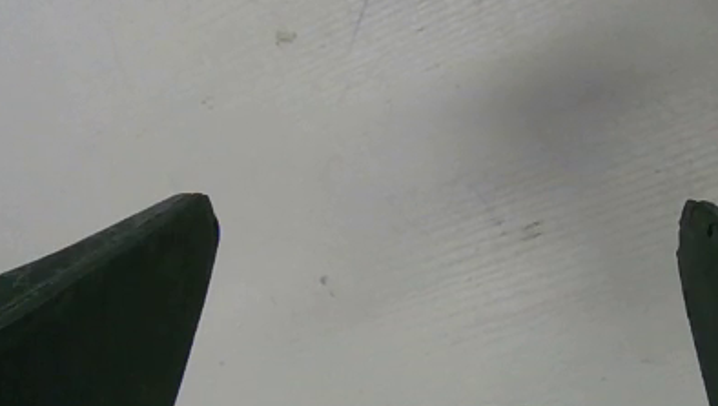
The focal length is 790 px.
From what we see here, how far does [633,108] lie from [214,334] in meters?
0.195

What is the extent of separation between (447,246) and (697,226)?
0.182 m

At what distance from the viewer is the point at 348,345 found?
1.095ft

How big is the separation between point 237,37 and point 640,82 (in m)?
0.154

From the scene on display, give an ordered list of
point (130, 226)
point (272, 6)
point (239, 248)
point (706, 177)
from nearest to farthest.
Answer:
point (130, 226), point (706, 177), point (272, 6), point (239, 248)

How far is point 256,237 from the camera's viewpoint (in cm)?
33.1

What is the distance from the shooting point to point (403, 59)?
0.296m

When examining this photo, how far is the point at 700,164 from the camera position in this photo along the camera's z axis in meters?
0.278

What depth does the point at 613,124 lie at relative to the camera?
28.2cm

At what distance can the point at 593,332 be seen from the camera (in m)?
0.306

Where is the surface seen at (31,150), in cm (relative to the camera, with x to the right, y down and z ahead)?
(-13.3, -2.3, 34.5)

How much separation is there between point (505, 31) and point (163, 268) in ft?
0.618

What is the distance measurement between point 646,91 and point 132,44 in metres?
0.200

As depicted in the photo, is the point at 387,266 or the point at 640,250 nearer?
the point at 640,250

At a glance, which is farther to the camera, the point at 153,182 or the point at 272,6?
the point at 153,182

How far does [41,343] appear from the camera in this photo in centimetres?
9.8

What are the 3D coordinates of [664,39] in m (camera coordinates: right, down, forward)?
(0.110, -0.059, 0.269)

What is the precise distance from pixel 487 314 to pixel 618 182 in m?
0.074

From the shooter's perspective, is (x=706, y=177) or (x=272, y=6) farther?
(x=272, y=6)

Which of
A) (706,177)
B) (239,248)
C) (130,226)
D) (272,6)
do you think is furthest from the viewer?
(239,248)

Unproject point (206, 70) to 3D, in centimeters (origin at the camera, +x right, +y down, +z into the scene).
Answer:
(-5.9, -5.3, 31.7)

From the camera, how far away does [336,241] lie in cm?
32.3

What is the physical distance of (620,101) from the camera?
0.916 feet
